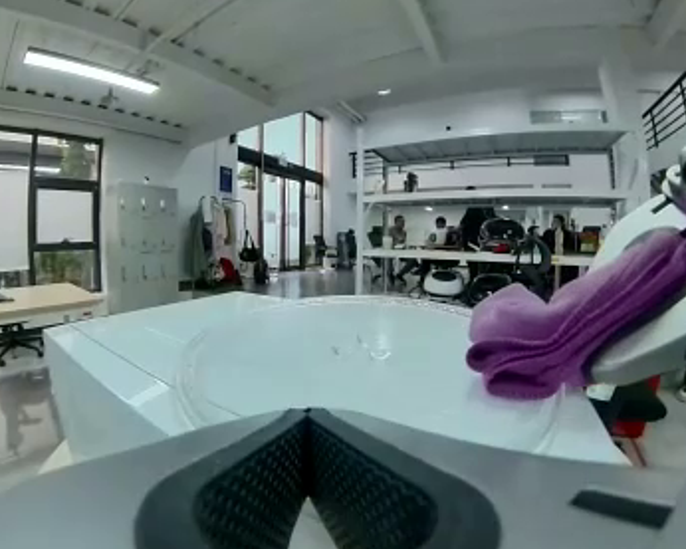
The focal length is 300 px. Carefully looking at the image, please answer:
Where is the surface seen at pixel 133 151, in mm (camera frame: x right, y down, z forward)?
(-3025, -1820, 3545)

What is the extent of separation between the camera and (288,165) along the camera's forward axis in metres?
5.185

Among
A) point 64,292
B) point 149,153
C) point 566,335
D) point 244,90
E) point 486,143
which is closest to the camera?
point 566,335

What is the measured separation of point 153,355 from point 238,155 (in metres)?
5.338

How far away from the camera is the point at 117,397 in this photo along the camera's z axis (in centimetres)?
14.0

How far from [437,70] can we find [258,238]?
156.47 inches

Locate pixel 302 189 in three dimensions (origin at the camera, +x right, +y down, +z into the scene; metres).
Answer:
(-0.756, -1.634, 5.521)

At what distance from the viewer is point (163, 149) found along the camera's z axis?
3944 mm

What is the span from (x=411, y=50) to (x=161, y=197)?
345.0 cm

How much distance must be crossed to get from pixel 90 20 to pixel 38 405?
295.2cm

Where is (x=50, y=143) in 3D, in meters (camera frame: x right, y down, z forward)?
(-3.718, -1.707, 2.586)

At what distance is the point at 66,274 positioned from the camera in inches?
119.57

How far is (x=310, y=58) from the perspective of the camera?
2554 millimetres

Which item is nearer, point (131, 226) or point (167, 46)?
point (167, 46)

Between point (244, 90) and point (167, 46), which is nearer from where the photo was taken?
point (167, 46)

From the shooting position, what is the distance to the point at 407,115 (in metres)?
5.437

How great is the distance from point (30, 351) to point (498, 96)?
26.038 ft

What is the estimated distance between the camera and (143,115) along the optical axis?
11.111ft

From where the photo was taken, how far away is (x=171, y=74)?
249.0 centimetres

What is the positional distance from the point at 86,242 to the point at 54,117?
69.43 inches

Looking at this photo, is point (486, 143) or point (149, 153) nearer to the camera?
point (486, 143)

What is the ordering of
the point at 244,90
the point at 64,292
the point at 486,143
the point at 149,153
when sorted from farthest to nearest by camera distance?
the point at 149,153 > the point at 244,90 > the point at 486,143 > the point at 64,292

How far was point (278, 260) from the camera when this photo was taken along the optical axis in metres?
5.506
